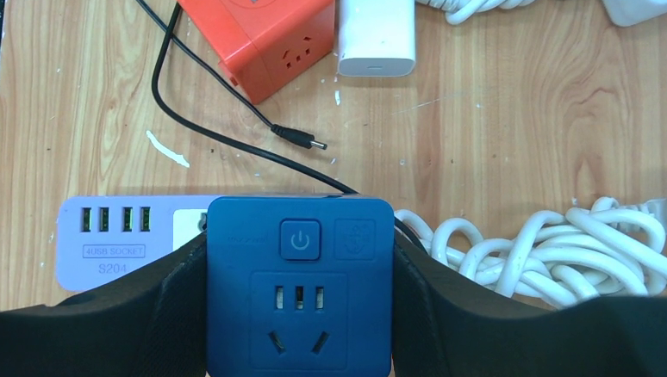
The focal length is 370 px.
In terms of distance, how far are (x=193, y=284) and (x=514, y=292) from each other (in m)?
0.15

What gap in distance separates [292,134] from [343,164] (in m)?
0.04

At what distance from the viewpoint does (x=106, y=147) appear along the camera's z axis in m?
0.22

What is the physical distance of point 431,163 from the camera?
0.720 ft

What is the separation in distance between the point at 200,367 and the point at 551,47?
0.813 feet

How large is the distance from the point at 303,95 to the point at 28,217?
7.13 inches

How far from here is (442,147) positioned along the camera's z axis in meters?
0.22

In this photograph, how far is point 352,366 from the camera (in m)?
0.12

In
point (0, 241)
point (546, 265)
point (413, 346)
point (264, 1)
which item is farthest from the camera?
point (0, 241)

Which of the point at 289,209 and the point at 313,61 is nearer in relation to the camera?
the point at 289,209

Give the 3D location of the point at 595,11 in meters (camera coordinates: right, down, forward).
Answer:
(0.157, -0.106, 0.226)

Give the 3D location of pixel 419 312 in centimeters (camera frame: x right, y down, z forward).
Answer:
(2.1, 3.0, 9.2)

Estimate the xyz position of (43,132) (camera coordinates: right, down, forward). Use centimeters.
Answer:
(-17.7, -3.4, 21.7)

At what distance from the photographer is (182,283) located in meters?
0.10

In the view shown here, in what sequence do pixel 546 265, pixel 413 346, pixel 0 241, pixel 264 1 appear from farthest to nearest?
1. pixel 0 241
2. pixel 546 265
3. pixel 264 1
4. pixel 413 346

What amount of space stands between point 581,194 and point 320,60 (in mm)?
172

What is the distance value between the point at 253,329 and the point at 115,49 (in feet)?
0.66

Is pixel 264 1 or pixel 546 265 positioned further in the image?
pixel 546 265

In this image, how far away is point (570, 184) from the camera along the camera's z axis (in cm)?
22.0

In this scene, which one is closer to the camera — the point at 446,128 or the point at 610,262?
the point at 610,262

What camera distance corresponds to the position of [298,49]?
18.7cm

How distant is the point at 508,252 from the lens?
191mm

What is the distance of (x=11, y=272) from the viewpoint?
21.1 cm
